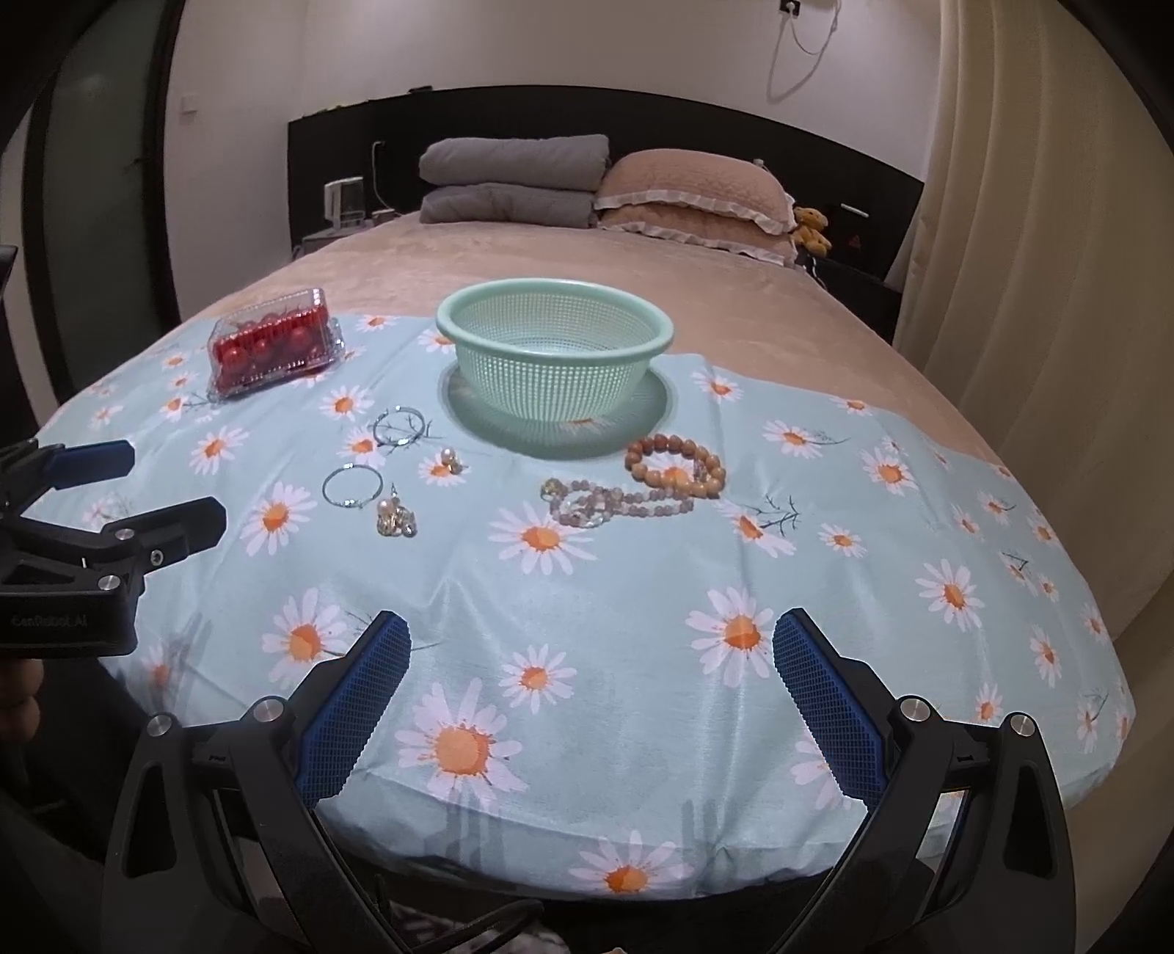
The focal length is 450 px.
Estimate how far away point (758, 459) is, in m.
0.360
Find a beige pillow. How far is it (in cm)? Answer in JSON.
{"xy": [679, 177], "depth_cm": 120.0}
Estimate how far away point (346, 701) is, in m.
0.073
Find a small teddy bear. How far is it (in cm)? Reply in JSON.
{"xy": [808, 233], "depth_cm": 141.6}
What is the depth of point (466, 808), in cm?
16.2
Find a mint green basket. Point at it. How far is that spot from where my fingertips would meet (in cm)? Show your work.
Where the fingertips would meet: pixel (589, 613), depth ≈ 12.9 cm
Mint green basket: pixel (548, 356), depth ≈ 29.8 cm
Forward = object depth - fingertip depth = 29.8 - 12.9 = 16.9 cm
Right of the fingertips ≈ -2.6 cm
Down from the fingertips ≈ -12.6 cm
Straight-line distance = √(forward² + right² + down²) = √(16.9² + (-2.6)² + (-12.6)²) = 21.2 cm
